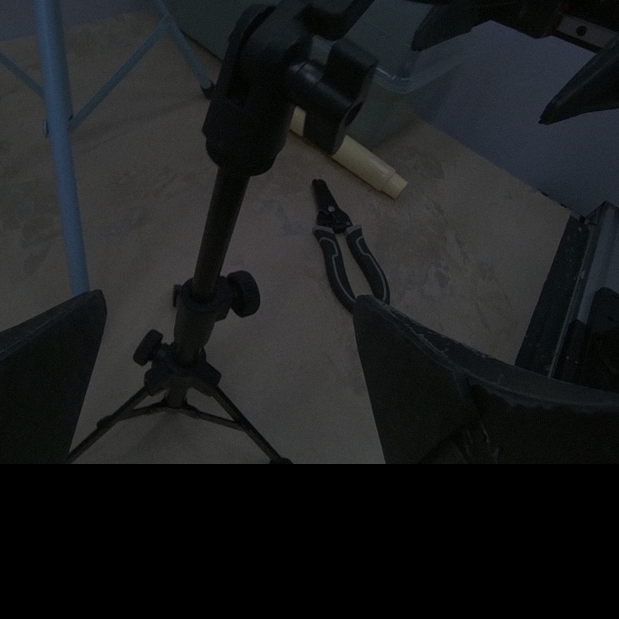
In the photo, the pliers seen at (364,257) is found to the right of the gripper.
